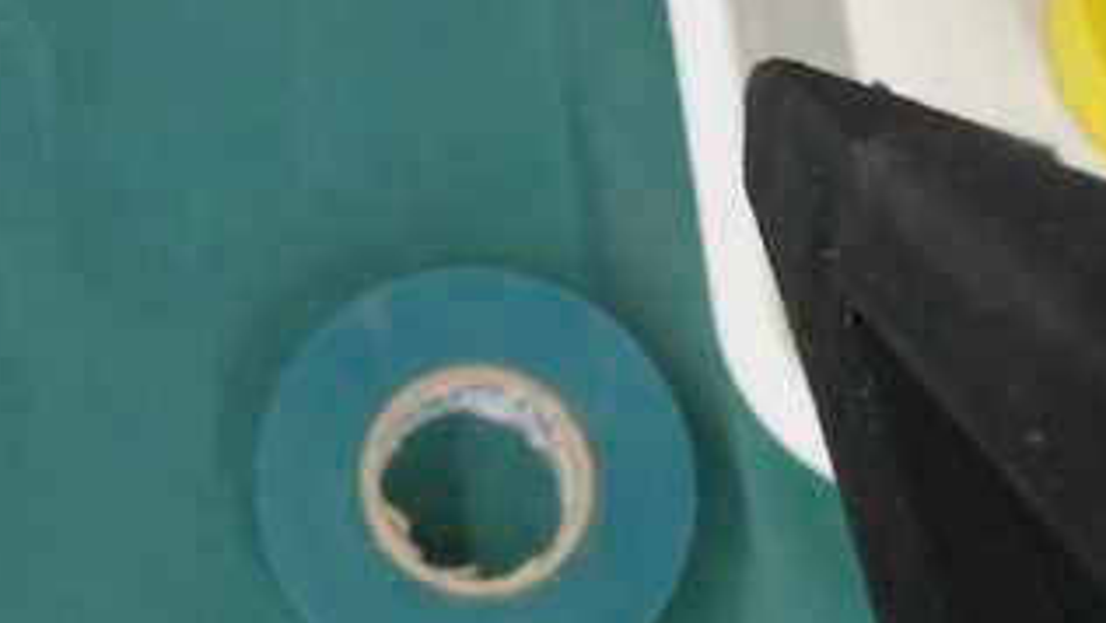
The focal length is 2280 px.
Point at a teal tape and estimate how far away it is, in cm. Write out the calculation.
Pixel: (323, 530)
Edge pixels: (253, 488), (698, 488)
Apparent size = 698 − 253 = 445 px
Real size ≈ 7.1 cm
Distance from the camera = focal length × real size / apparent size = 2280 × 7.1 / 445 = 36.4 cm
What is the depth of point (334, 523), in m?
0.36
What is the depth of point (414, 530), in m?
0.37
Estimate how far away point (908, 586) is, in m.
0.13
